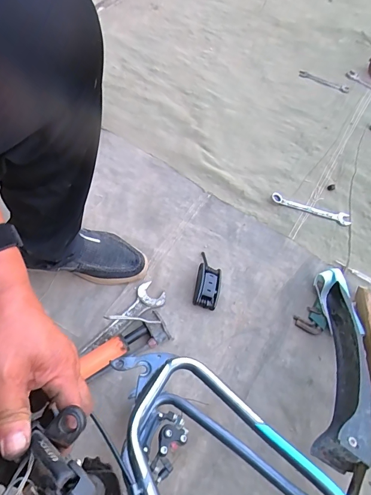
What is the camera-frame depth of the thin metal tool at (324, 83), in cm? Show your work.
Edge pixels: (298, 73), (349, 91)
True size parallel to the image plane ≈ 15.6 cm
Size in the image = √((349 - 298)² + (91 - 73)²) = 54 px
Focal length ≈ 340 px
Depth = focal length · true size / size in the image = 340 · 15.6 / 54 = 98.2 cm
